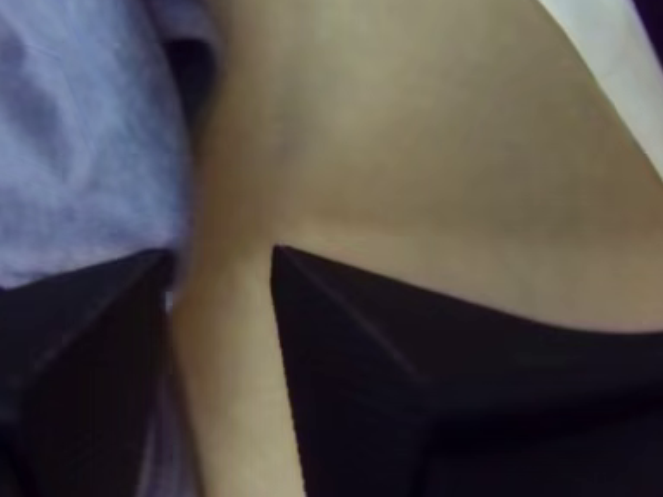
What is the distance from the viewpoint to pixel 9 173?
12.2cm

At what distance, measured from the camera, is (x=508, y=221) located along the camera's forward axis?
13.7 centimetres

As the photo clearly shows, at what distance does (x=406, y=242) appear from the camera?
0.453 ft

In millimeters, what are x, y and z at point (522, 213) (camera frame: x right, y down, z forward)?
(46, -7, 137)

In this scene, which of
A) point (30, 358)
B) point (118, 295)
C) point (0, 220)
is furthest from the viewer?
point (0, 220)

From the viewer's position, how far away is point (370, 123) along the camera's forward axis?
5.43 inches

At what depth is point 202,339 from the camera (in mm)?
140

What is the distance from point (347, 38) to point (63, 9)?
0.069m

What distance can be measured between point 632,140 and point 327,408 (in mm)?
105

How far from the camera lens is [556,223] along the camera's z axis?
0.448 ft

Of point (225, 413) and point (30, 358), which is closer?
point (30, 358)

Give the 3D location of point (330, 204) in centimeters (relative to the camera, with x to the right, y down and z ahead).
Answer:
(0.0, -1.0, 13.9)

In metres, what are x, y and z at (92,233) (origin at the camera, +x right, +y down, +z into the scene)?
(-0.051, -0.002, 0.120)

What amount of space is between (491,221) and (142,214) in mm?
79

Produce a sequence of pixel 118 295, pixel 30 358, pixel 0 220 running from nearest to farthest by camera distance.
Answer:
pixel 30 358 → pixel 118 295 → pixel 0 220

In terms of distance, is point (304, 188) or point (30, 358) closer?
point (30, 358)

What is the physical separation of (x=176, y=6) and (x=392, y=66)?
2.10 inches

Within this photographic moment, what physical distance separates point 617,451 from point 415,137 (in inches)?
4.03

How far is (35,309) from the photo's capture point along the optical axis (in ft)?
0.206

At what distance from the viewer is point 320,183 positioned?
0.139 m

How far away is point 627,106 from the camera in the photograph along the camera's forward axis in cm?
13.3

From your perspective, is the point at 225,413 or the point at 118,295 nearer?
the point at 118,295

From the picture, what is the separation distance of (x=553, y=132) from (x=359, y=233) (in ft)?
0.175
